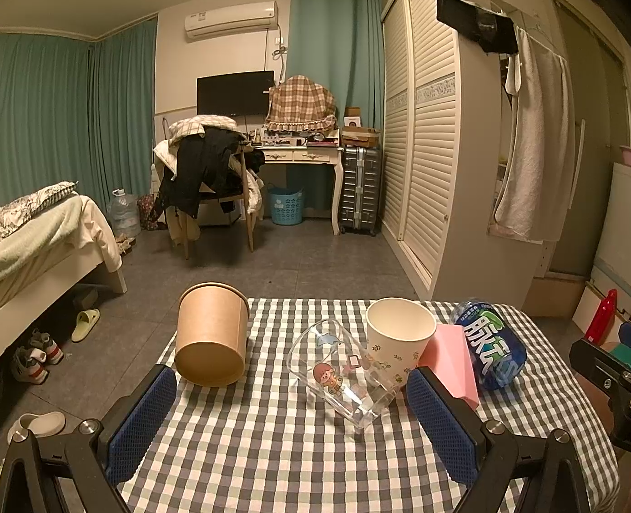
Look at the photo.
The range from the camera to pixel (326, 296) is 4.6 ft.
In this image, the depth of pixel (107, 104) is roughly 7.1 ft.
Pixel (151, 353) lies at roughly 3.0 ft from the camera.
